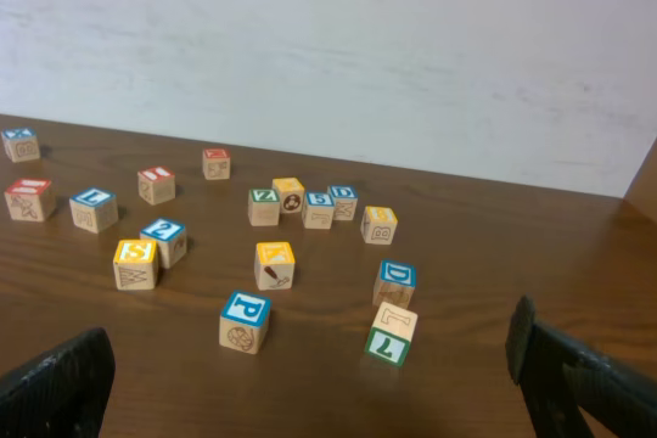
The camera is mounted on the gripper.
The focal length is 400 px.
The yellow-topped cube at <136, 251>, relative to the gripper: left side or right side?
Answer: left
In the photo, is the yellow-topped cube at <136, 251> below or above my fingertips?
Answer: above
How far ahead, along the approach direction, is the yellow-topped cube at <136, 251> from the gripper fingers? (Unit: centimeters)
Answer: 21.0
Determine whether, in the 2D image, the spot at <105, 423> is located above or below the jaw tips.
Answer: below
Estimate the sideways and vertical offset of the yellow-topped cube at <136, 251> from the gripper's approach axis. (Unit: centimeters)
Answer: 14.2 to the left / 8.8 down
